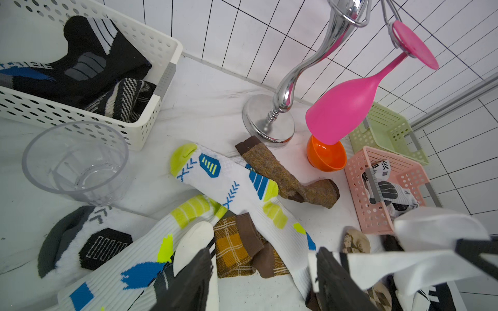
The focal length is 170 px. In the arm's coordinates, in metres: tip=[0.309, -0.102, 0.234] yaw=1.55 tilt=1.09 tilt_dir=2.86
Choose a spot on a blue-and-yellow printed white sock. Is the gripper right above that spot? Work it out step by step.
Blue-and-yellow printed white sock: pixel (232, 183)
Where the gripper would land: (192, 265)
Offset right in the image ≈ 0.042 m
Offset up in the image ≈ 0.121 m
Image right, in the arm's axes = (cos(yaw), sin(yaw)) = (cos(1.55), sin(1.55)) = (0.021, 1.000)
Image up, in the arm's axes = (-sin(yaw), cos(yaw)) = (-1.000, 0.021)
Move = offset right * image right + offset up * image up = 0.042 * (0.021, 1.000) + 0.121 * (-1.000, 0.021) = (-0.120, 0.045) m
Goal = tip + move = (0.309, -0.102) + (-0.120, 0.045) = (0.189, -0.057) m
Length of the move = sqrt((-0.120)^2 + 0.045^2) = 0.128 m
Lined up (within 0.02 m)? 0.128 >= 0.02, so no
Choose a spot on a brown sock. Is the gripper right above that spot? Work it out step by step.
Brown sock: pixel (286, 174)
Where the gripper would land: (192, 265)
Offset right in the image ≈ 0.153 m
Offset up in the image ≈ 0.154 m
Image right, in the arm's axes = (cos(yaw), sin(yaw)) = (cos(1.55), sin(1.55)) = (0.021, 1.000)
Image up, in the arm's axes = (-sin(yaw), cos(yaw)) = (-1.000, 0.021)
Move = offset right * image right + offset up * image up = 0.153 * (0.021, 1.000) + 0.154 * (-1.000, 0.021) = (-0.151, 0.156) m
Goal = tip + move = (0.309, -0.102) + (-0.151, 0.156) = (0.158, 0.054) m
Length of the move = sqrt((-0.151)^2 + 0.156^2) = 0.217 m
Lined up (within 0.02 m)? 0.217 >= 0.02, so no
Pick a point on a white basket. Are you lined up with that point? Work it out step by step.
White basket: pixel (150, 113)
Where the gripper would land: (192, 265)
Offset right in the image ≈ -0.103 m
Offset up in the image ≈ 0.172 m
Image right, in the arm's axes = (cos(yaw), sin(yaw)) = (cos(1.55), sin(1.55)) = (0.021, 1.000)
Image up, in the arm's axes = (-sin(yaw), cos(yaw)) = (-1.000, 0.021)
Move = offset right * image right + offset up * image up = -0.103 * (0.021, 1.000) + 0.172 * (-1.000, 0.021) = (-0.174, -0.099) m
Goal = tip + move = (0.309, -0.102) + (-0.174, -0.099) = (0.135, -0.201) m
Length of the move = sqrt((-0.174)^2 + (-0.099)^2) = 0.200 m
Lined up (within 0.02 m)? 0.200 >= 0.02, so no
